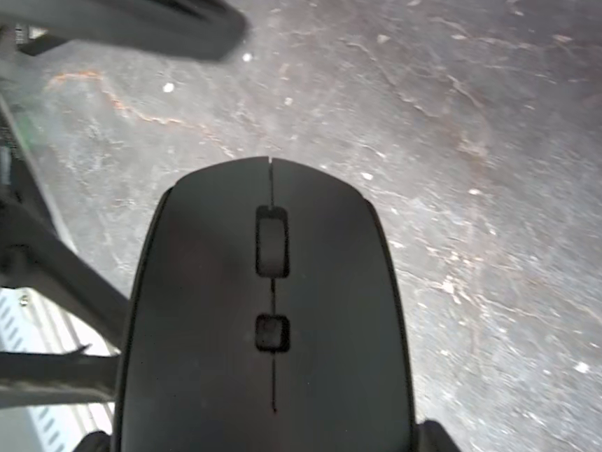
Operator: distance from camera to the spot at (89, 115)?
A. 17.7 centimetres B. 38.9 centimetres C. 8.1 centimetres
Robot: B
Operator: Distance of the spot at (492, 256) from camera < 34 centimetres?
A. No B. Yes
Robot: B
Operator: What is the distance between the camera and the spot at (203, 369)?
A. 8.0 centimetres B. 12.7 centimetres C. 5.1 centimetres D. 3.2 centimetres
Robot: A
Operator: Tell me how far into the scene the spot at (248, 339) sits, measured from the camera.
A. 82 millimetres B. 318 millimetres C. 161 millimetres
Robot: A
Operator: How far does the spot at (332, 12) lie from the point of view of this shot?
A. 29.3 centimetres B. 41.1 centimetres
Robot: A
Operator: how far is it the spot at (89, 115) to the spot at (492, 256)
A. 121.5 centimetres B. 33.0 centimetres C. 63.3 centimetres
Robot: B
